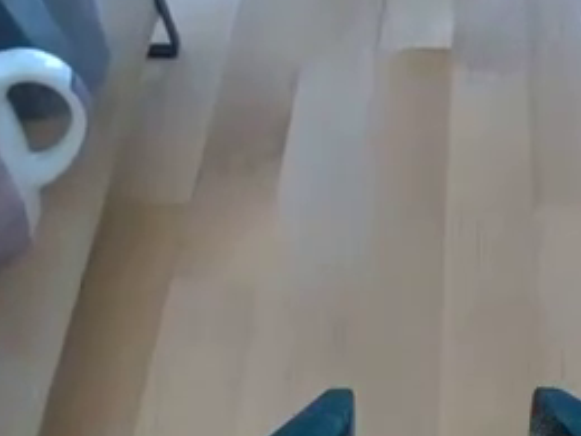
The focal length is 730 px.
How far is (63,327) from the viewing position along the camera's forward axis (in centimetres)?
33.7

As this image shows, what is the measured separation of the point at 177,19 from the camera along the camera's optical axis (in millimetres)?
504

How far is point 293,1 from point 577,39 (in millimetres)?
186

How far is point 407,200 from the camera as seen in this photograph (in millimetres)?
395

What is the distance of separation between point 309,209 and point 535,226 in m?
0.122

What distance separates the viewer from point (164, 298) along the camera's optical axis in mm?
381

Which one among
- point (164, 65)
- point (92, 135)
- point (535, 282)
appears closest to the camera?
point (535, 282)

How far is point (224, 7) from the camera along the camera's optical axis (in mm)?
503

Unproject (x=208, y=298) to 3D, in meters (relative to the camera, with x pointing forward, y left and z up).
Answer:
(0.377, 0.041, -0.042)

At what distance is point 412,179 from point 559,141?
88mm

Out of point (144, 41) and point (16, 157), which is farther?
point (144, 41)

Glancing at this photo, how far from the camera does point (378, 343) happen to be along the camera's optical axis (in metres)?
0.349

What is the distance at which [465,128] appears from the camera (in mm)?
417

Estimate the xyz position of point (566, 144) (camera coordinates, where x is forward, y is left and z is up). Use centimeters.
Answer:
(40.1, -15.7, 4.2)

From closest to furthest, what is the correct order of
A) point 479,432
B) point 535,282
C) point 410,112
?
point 479,432 < point 535,282 < point 410,112

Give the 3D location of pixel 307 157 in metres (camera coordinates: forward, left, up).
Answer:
(0.421, -0.011, 0.034)

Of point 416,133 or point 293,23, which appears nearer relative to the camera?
point 416,133

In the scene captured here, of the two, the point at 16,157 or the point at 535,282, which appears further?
the point at 535,282

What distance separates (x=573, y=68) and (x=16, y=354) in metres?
0.345

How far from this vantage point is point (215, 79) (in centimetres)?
46.6

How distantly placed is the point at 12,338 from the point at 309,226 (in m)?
0.155

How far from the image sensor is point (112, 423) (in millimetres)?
345

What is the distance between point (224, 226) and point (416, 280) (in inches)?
4.30
